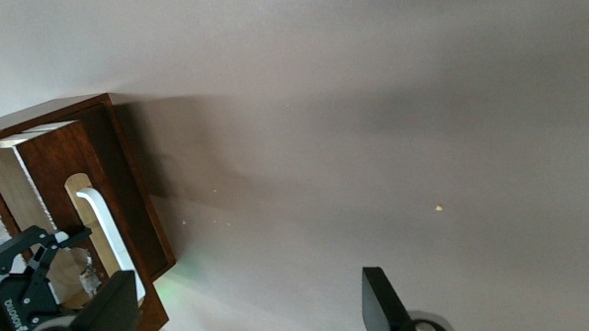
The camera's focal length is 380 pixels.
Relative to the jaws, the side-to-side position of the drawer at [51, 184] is 27.2 centimeters to the left.
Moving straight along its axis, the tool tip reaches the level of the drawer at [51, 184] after 32.4 centimeters.
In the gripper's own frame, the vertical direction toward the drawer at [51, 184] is down.
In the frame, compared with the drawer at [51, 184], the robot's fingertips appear lower.
